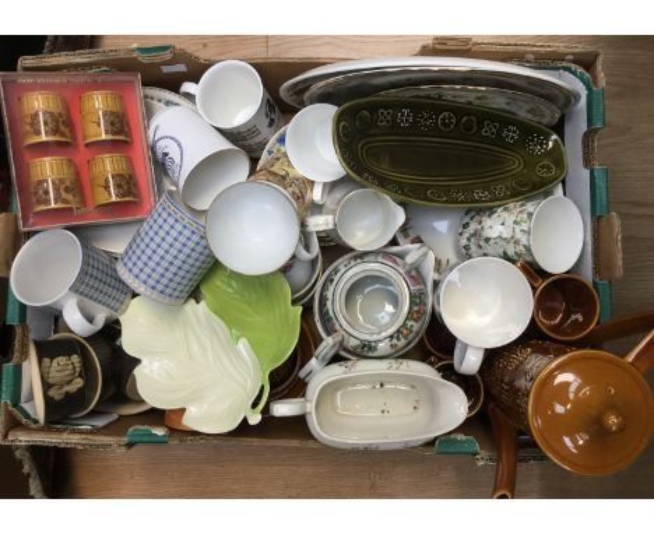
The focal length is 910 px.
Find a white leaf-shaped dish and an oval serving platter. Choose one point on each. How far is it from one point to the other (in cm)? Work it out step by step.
White leaf-shaped dish: pixel (192, 364), depth ~ 86.8 cm
Oval serving platter: pixel (446, 151), depth ~ 91.8 cm
Offset across the image ~ 32.4 cm
Depth offset = 91.8 - 86.8 = 5.0 cm
Total distance = sqrt(offset across the image**2 + depth offset**2) = sqrt(32.4**2 + 5.0**2) = 32.8 cm
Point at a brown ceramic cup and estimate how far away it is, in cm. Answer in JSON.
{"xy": [562, 304], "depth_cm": 91.2}
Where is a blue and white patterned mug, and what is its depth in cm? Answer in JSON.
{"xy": [69, 280], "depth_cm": 88.9}
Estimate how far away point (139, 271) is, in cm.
84.1
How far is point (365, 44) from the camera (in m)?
1.023
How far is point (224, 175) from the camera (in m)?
0.933
